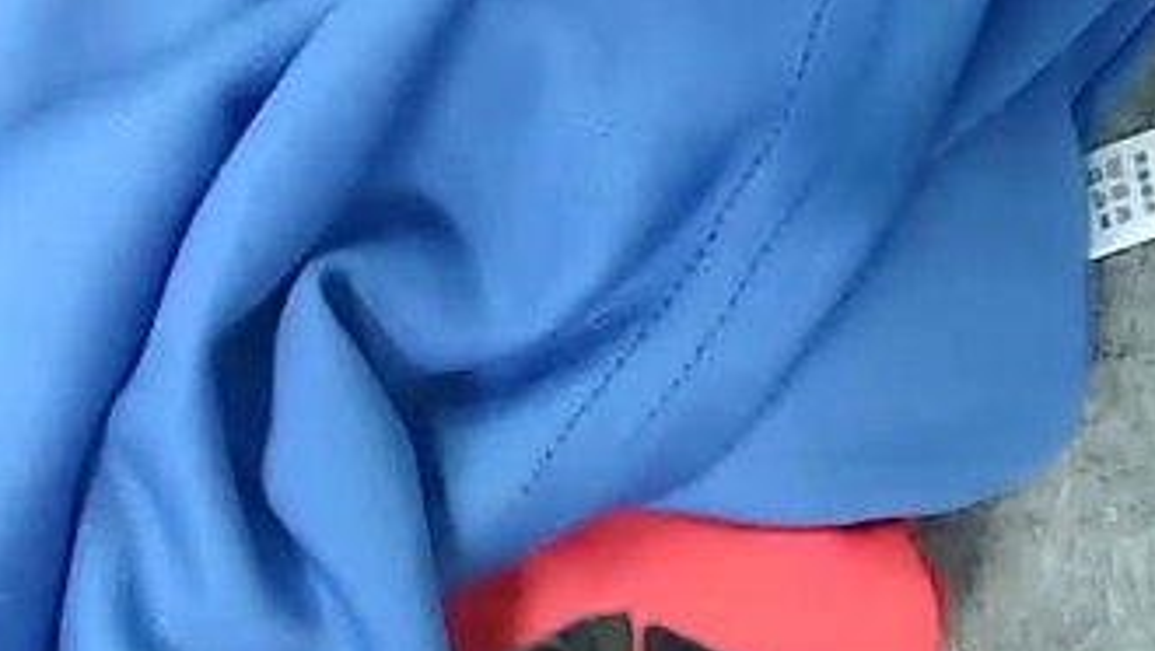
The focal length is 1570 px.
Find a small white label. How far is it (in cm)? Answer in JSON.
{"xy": [1142, 187], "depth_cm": 20.5}
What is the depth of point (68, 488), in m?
0.170
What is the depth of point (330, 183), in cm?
17.1
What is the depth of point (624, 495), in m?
0.193
